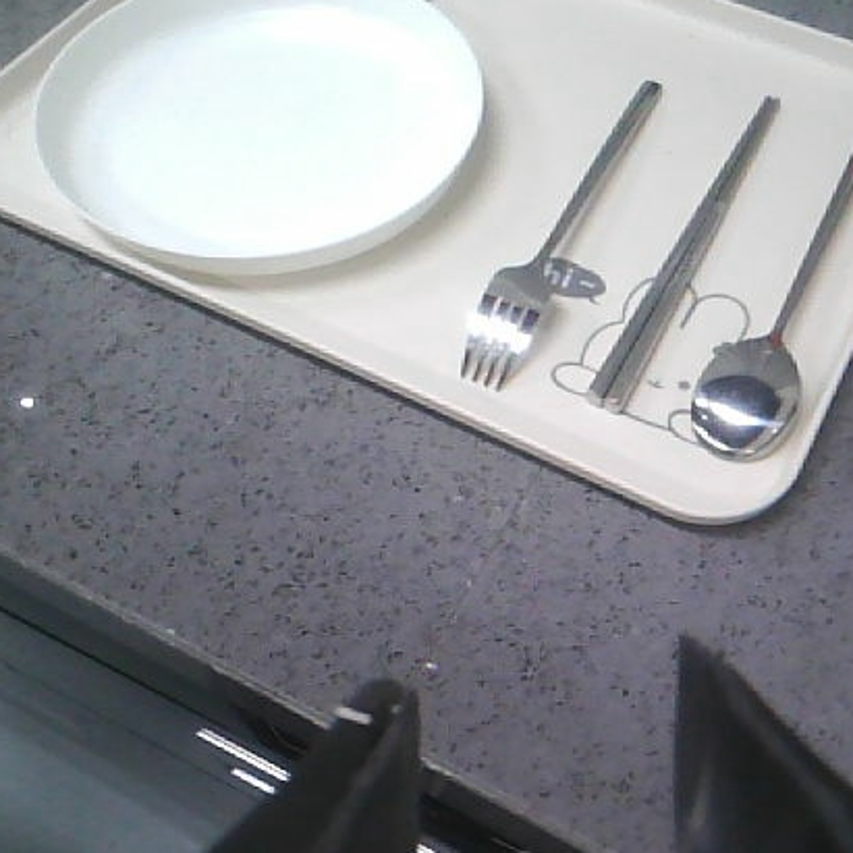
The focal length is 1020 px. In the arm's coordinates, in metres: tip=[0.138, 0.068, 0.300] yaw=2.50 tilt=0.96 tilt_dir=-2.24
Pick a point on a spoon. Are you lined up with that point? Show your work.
Spoon: at (750, 387)
Where the gripper would land, going straight down: below the picture
Offset right in the picture ≈ 0.080 m
Offset up in the picture ≈ 0.191 m
Picture right, in the arm's axes = (cos(yaw), sin(yaw)) = (cos(2.50), sin(2.50)) = (-0.801, 0.598)
Picture up, in the arm's axes = (-sin(yaw), cos(yaw)) = (-0.598, -0.801)
Move = offset right * picture right + offset up * picture up = 0.080 * (-0.801, 0.598) + 0.191 * (-0.598, -0.801) = (-0.178, -0.105) m
New position = tip + move = (0.138, 0.068) + (-0.178, -0.105) = (-0.040, -0.037) m
Length of the move = sqrt((-0.178)^2 + (-0.105)^2) = 0.207 m
Lined up (within 0.02 m)? 0.207 >= 0.02, so no
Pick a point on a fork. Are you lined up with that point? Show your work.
Fork: at (519, 293)
Where the gripper would land, going straight down: below the picture
Offset right in the picture ≈ -0.003 m
Offset up in the picture ≈ 0.231 m
Picture right, in the arm's axes = (cos(yaw), sin(yaw)) = (cos(2.50), sin(2.50)) = (-0.801, 0.598)
Picture up, in the arm's axes = (-sin(yaw), cos(yaw)) = (-0.598, -0.801)
Move = offset right * picture right + offset up * picture up = -0.003 * (-0.801, 0.598) + 0.231 * (-0.598, -0.801) = (-0.136, -0.187) m
New position = tip + move = (0.138, 0.068) + (-0.136, -0.187) = (0.002, -0.119) m
Length of the move = sqrt((-0.136)^2 + (-0.187)^2) = 0.231 m
Lined up (within 0.02 m)? 0.231 >= 0.02, so no
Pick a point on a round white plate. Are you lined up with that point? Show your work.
Round white plate: at (233, 133)
Where the gripper would land, going straight down: below the picture
Offset right in the picture ≈ -0.124 m
Offset up in the picture ≈ 0.326 m
Picture right, in the arm's axes = (cos(yaw), sin(yaw)) = (cos(2.50), sin(2.50)) = (-0.801, 0.598)
Picture up, in the arm's axes = (-sin(yaw), cos(yaw)) = (-0.598, -0.801)
Move = offset right * picture right + offset up * picture up = -0.124 * (-0.801, 0.598) + 0.326 * (-0.598, -0.801) = (-0.096, -0.335) m
New position = tip + move = (0.138, 0.068) + (-0.096, -0.335) = (0.042, -0.267) m
Length of the move = sqrt((-0.096)^2 + (-0.335)^2) = 0.348 m
Lined up (within 0.02 m)? 0.348 >= 0.02, so no
